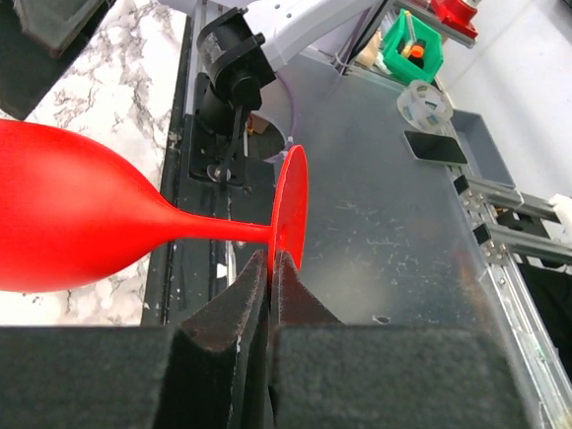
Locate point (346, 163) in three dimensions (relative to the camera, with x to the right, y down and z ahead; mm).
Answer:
(98, -83, 621)

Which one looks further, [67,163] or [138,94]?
[138,94]

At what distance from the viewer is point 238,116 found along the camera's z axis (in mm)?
459

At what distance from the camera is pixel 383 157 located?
678 millimetres

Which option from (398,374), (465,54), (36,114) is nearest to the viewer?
(398,374)

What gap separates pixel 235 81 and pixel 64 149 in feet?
0.931

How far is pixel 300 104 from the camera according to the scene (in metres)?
0.654

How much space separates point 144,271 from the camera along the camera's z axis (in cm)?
38.2

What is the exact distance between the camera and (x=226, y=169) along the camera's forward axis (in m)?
0.483

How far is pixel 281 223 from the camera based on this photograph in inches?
5.89

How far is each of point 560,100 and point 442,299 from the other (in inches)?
89.66

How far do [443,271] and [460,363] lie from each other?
60.0 centimetres

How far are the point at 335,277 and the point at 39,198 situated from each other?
38.0cm

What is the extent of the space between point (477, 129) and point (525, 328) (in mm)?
2401

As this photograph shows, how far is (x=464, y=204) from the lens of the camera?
71.3cm

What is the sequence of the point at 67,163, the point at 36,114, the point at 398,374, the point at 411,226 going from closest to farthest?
the point at 398,374 → the point at 67,163 → the point at 36,114 → the point at 411,226

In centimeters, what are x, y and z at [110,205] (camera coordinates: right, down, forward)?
(-7.0, -0.4, 15.6)

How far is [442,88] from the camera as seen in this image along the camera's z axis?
314.5 centimetres

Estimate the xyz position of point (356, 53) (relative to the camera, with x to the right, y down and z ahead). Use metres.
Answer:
(0.140, -0.319, 0.760)

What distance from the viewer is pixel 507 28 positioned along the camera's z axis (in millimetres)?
2609

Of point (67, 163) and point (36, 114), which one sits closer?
point (67, 163)

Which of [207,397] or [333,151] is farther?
[333,151]
